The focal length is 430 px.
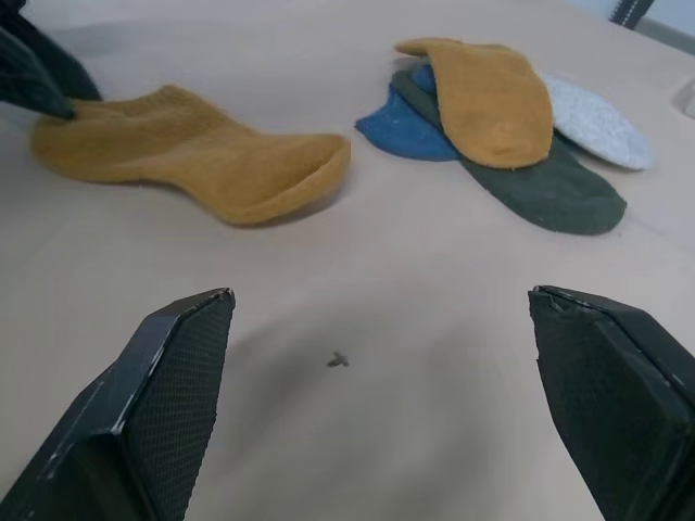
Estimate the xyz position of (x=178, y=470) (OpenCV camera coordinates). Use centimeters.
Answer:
(-2.7, 3.5, 6.9)

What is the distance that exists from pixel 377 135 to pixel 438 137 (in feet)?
0.134

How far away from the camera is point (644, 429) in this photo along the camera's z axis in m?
0.060

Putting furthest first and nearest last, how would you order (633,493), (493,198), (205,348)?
(493,198) → (205,348) → (633,493)

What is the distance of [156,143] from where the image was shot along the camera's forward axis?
0.229 meters

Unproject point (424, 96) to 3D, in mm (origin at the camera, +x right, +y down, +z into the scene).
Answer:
(57, -113, 294)

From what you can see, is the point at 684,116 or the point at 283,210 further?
the point at 684,116

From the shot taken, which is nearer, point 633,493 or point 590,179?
point 633,493

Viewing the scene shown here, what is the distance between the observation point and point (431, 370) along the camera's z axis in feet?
0.518

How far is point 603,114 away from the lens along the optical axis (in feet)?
0.992

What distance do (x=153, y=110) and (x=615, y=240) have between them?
277 millimetres

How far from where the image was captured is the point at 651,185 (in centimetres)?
28.7

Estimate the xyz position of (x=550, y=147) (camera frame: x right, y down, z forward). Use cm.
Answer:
(13.3, -7.1, 26.9)

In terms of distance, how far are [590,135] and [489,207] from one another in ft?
0.349

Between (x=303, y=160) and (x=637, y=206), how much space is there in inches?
8.45

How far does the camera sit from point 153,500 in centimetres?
6.1

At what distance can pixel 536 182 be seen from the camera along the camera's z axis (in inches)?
10.18

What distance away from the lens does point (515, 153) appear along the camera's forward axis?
26.3cm

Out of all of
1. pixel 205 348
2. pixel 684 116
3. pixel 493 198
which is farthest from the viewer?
pixel 684 116

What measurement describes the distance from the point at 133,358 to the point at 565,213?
24.4 cm

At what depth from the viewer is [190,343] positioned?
0.247 ft

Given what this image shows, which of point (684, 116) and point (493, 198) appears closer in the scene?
point (493, 198)
